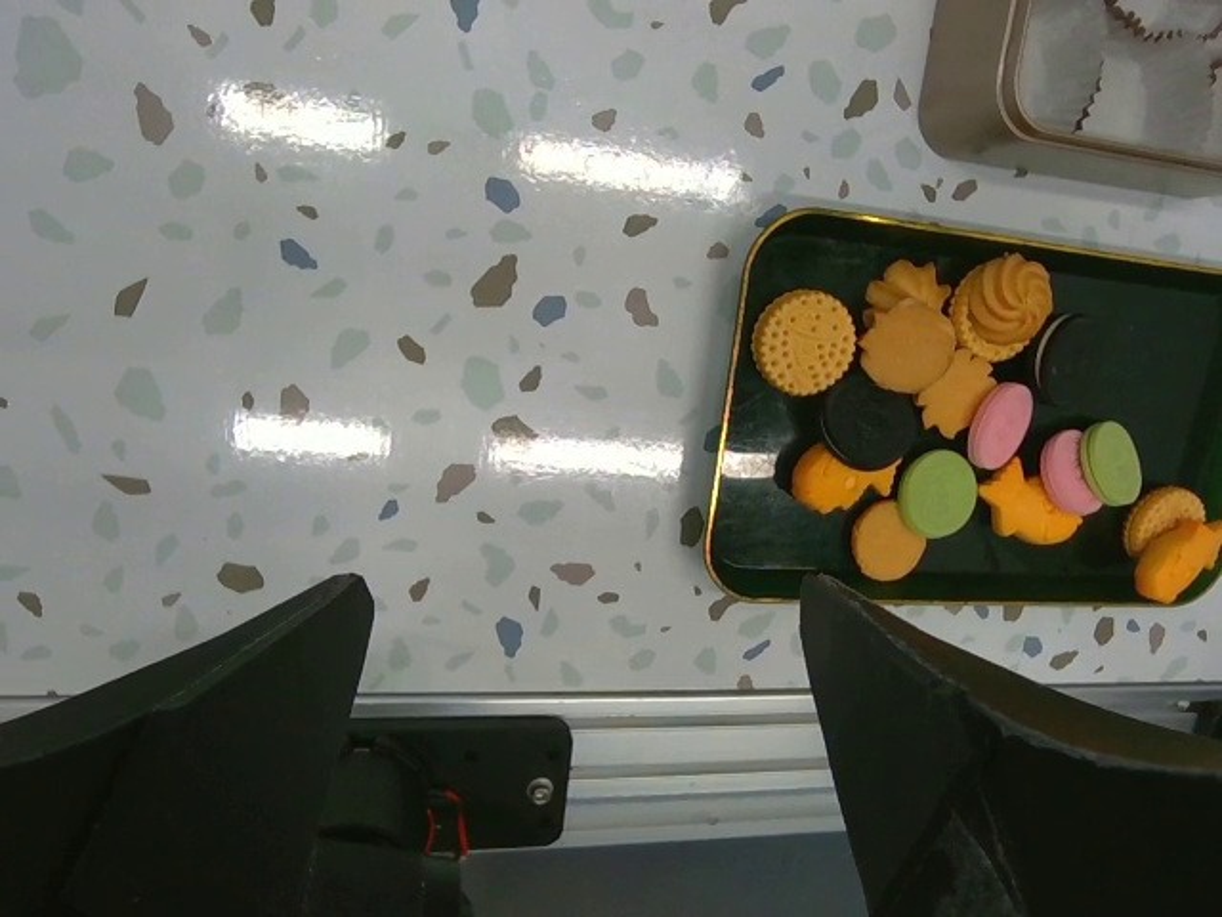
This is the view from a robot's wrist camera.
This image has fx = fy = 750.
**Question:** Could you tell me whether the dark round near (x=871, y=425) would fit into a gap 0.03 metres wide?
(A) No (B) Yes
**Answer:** A

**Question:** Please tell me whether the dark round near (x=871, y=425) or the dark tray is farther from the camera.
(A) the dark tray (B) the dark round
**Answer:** A

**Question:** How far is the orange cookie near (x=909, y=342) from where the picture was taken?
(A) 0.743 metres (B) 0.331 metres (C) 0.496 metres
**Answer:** B

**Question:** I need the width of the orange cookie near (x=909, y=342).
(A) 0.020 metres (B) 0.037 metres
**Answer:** B

